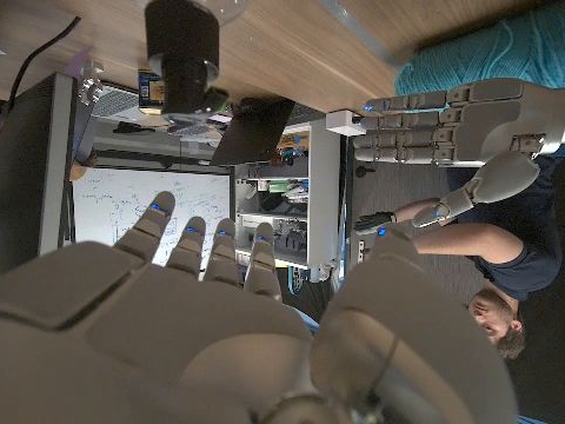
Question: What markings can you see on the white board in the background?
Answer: It is covered with blue handwriting and sketches.

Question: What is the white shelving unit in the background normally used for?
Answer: It is normally used for storing and organizing things.

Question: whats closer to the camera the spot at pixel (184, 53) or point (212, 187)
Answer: the spot at pixel (184, 53)

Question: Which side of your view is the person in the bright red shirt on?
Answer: The right, but the shirt is dark, not red.

